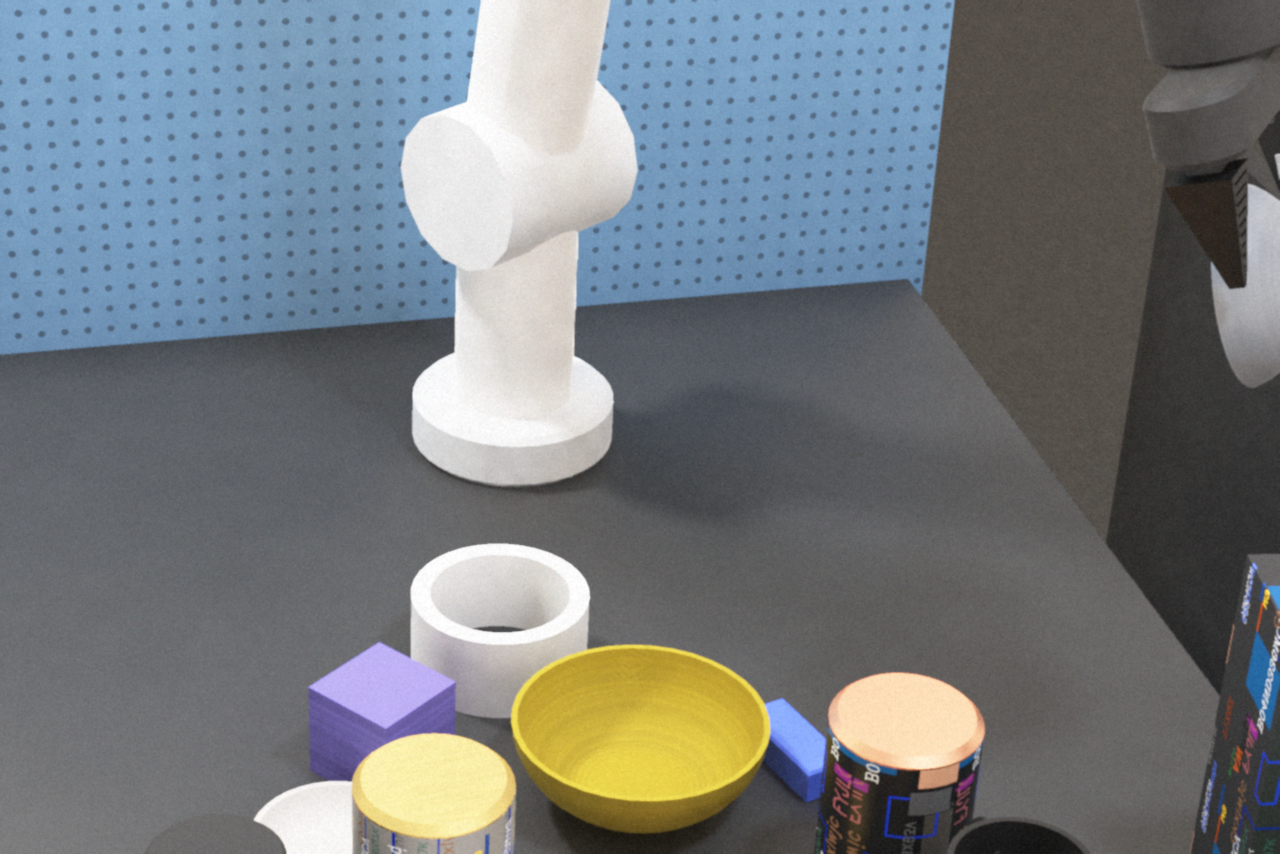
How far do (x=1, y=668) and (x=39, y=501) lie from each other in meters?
0.169

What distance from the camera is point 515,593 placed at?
1.509 meters

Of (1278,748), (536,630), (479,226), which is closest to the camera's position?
(1278,748)

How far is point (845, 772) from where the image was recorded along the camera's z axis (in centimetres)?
127.2

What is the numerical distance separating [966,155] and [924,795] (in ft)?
9.904

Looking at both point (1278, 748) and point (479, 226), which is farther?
point (479, 226)

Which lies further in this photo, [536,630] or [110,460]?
[110,460]

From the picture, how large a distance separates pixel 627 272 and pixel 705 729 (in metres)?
0.506

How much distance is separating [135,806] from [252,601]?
0.623 ft

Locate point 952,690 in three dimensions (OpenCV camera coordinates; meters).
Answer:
(0.150, 0.126, 1.301)

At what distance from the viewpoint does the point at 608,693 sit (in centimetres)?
143.3

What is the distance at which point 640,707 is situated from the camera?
4.705 ft

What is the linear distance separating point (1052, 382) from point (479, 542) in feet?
6.883

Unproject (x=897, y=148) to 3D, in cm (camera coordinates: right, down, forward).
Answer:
(17.6, -19.1, 185.7)

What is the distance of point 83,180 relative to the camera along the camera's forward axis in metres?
1.713

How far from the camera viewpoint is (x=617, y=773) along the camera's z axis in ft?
4.608

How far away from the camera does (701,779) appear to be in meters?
1.402

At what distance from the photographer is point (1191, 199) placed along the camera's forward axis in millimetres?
1177

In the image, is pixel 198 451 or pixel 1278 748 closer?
pixel 1278 748

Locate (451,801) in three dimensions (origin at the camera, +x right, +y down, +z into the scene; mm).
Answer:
(-84, 167, 1210)

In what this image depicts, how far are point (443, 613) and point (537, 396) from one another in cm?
19.9

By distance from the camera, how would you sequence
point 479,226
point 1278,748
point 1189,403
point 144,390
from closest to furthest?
point 1278,748 < point 479,226 < point 144,390 < point 1189,403

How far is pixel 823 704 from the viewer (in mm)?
1472
